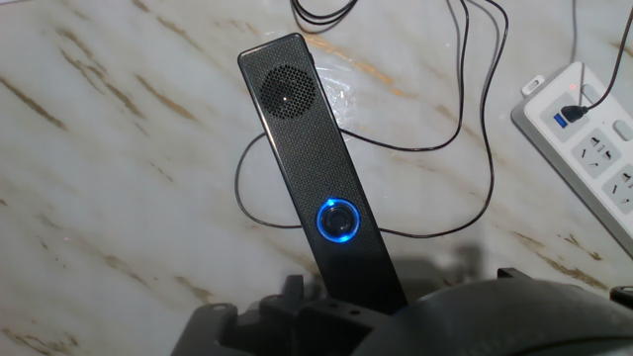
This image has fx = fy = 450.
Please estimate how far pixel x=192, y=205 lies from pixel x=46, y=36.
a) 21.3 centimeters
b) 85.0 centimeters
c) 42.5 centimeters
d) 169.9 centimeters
a)
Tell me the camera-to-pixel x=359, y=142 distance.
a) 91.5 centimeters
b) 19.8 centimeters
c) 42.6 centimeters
c)
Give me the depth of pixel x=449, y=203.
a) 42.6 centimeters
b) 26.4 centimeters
a)
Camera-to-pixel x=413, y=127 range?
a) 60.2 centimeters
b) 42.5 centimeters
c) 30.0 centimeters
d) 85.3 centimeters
b)
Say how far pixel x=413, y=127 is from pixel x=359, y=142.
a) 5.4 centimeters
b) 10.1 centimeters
a)
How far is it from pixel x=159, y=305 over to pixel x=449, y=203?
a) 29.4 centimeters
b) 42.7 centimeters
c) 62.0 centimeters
a)
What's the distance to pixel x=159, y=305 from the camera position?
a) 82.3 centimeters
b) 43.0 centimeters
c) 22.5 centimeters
b)
